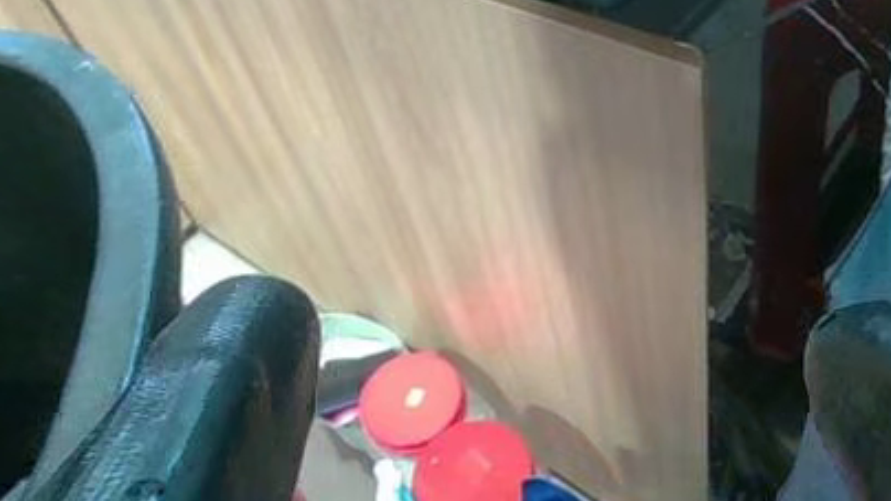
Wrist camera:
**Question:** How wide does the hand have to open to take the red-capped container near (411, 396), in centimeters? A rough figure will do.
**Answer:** about 11 centimeters

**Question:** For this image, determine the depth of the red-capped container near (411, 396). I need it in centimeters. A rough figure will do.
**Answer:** about 89 centimeters

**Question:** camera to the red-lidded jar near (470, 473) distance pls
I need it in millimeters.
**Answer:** about 817 millimeters

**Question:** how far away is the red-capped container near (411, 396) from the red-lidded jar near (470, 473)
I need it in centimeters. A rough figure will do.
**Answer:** about 11 centimeters

